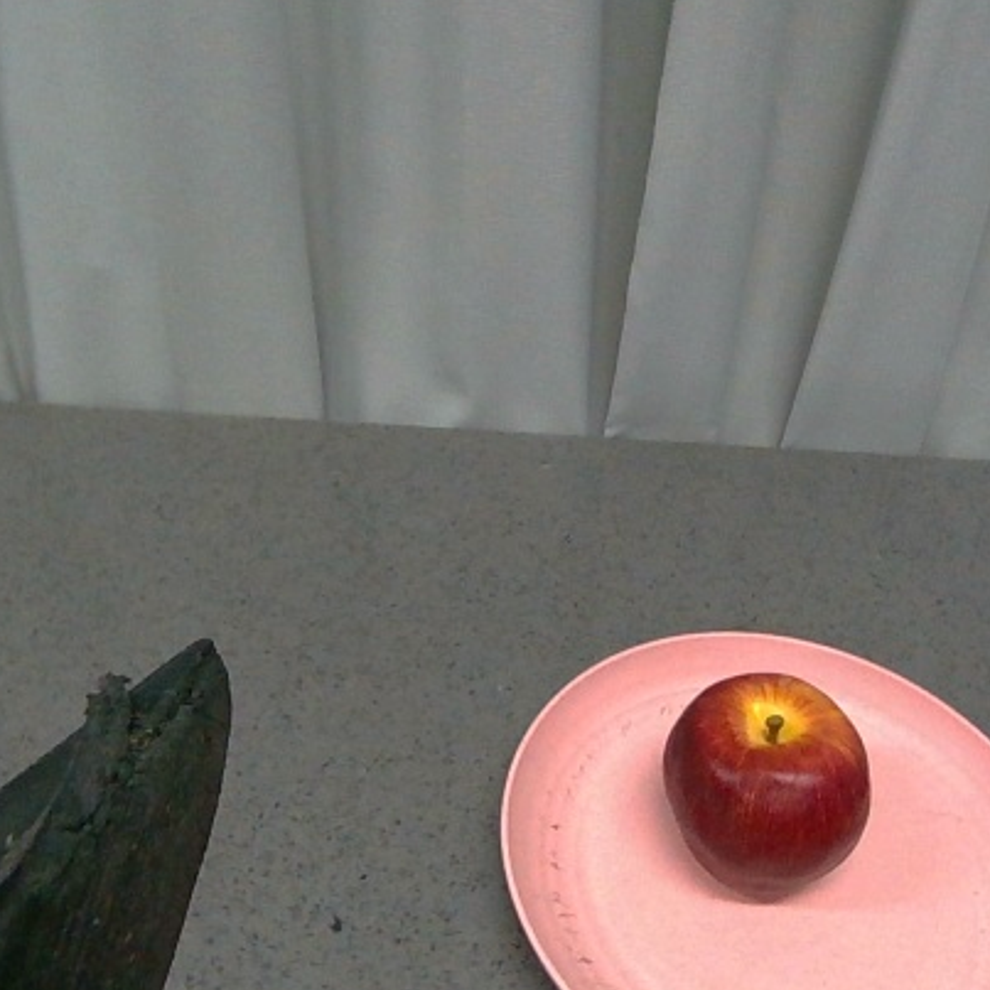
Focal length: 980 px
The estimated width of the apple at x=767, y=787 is eight centimetres.
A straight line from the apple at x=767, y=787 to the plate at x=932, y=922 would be ten centimetres long.
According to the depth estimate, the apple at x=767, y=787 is thirty-five centimetres from the camera.
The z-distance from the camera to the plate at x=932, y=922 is thirty-eight centimetres.
